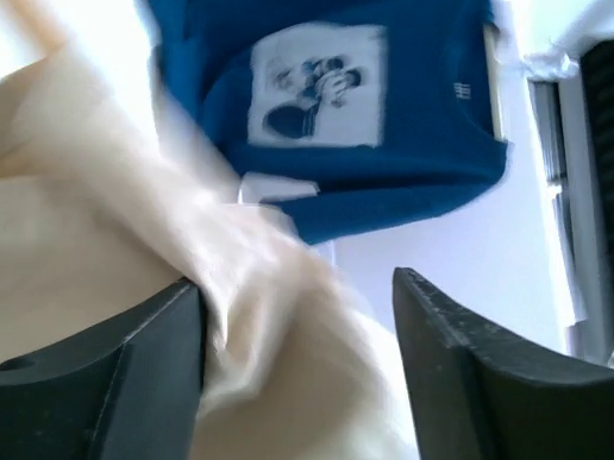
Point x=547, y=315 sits 80.0cm from the camera.
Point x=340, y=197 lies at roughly 61.8cm from the camera.
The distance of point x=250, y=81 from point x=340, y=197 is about 21.8cm.
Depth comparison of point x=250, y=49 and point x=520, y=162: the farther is point x=520, y=162.
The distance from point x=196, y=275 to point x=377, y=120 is 54.9cm.
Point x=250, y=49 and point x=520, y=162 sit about 48.8cm from each other.
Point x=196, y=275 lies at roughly 13.4cm from the camera.
